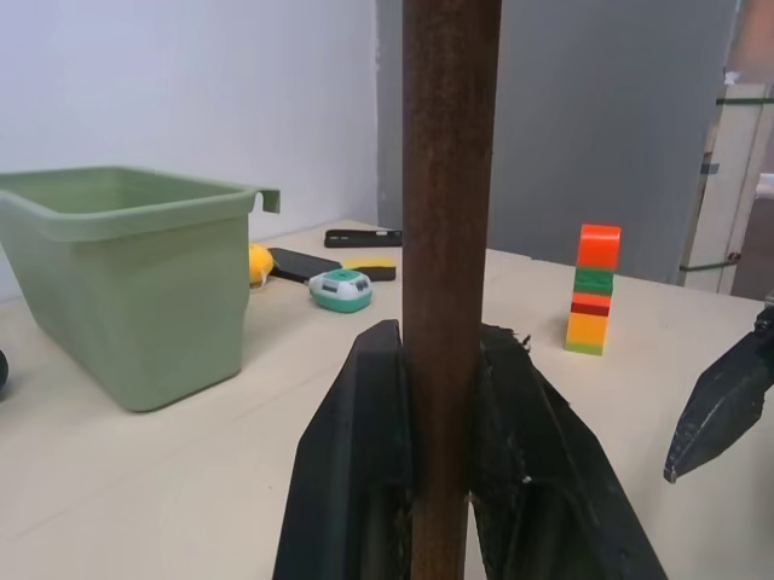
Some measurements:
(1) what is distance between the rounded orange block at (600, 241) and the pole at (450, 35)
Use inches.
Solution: 14.6 in
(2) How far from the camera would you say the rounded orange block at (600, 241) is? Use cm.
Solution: 39.3 cm
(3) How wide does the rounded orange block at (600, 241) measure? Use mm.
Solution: 30 mm
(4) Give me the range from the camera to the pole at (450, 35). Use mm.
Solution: 62 mm
